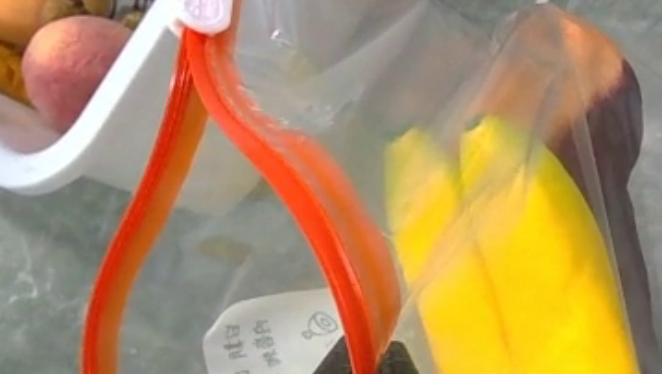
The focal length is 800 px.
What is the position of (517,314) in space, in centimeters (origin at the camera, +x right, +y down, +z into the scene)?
(5.6, 3.8, 23.3)

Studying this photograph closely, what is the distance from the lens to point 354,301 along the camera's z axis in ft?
0.449

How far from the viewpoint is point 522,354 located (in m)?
0.233

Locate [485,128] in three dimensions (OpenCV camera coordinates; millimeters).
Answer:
(46, -17, 235)

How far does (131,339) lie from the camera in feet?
1.559

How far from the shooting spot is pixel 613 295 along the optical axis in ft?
0.760

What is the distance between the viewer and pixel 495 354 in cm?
23.3

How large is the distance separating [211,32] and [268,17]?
0.016 metres

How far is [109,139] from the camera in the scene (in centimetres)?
33.7

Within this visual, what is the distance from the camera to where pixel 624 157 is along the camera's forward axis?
0.829 feet

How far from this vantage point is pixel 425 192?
23.2 centimetres

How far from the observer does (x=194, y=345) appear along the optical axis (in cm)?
45.3

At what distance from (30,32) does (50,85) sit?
0.254 ft

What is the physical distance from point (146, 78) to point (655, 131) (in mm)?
226

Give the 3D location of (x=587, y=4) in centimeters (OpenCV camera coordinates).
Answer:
(13.2, -9.3, 40.9)

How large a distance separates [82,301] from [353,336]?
405mm
